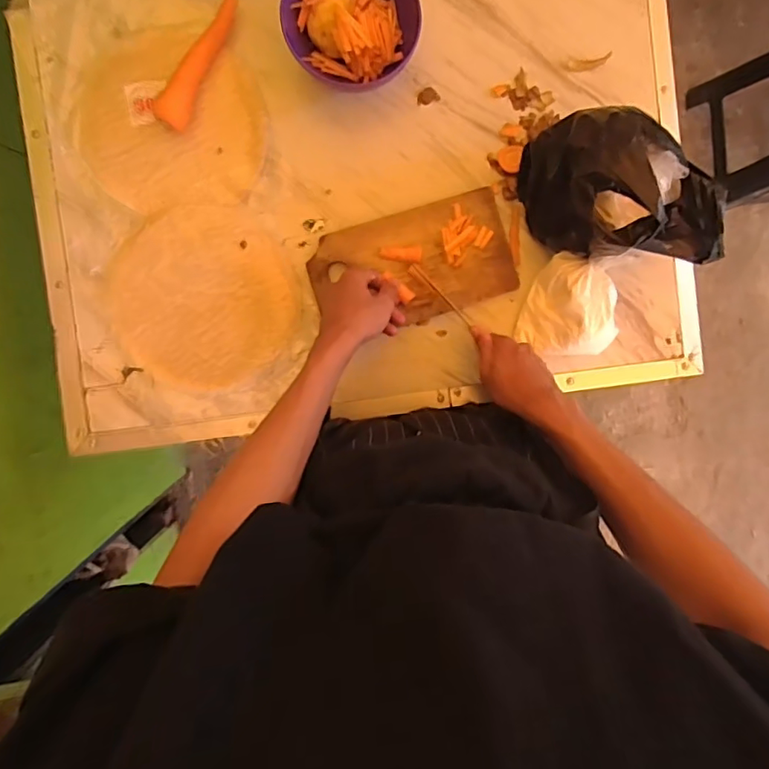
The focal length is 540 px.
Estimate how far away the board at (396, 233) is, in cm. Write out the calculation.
Edges: (314, 289), (504, 232)
Actual span: about 24.3 cm
Span in pixels = sqrt((504 - 314)^2 + (289 - 232)^2) = 198 px
Distance from the camera = focal length * actual span / span in pixels = 540 * 24.3 / 198 = 66.3 cm
